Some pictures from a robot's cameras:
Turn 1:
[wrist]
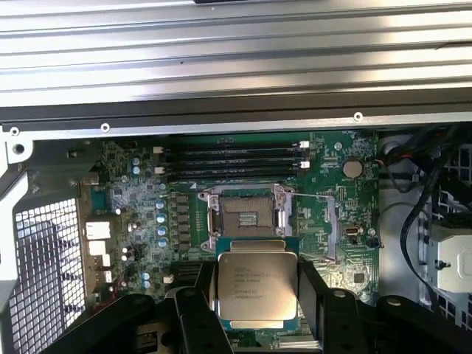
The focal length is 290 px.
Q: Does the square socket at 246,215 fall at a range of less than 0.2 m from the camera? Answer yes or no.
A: No.
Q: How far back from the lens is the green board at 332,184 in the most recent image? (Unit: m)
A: About 0.313 m.
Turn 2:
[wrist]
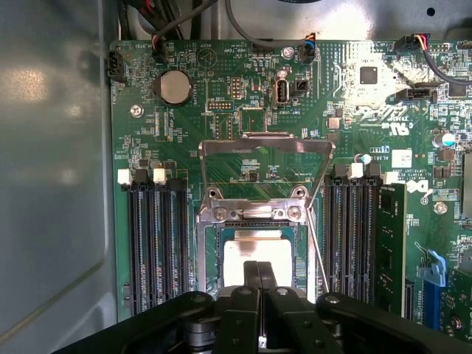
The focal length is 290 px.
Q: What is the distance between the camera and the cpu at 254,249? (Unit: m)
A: About 0.181 m.
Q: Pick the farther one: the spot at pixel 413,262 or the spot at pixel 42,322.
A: The spot at pixel 413,262.
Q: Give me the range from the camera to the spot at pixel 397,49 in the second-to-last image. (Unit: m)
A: About 0.317 m.
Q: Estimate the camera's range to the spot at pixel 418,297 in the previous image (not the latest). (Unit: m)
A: About 0.336 m.
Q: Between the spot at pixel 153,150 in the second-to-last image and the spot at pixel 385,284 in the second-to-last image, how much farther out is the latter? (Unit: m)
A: About 0.044 m.
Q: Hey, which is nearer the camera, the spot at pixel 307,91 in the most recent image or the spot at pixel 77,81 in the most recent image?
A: The spot at pixel 77,81 in the most recent image.
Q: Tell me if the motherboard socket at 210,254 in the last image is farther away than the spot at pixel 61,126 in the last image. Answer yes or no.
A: Yes.
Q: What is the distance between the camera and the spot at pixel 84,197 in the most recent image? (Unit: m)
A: About 0.154 m.
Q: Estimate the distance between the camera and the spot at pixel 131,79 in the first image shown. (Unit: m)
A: About 0.326 m.
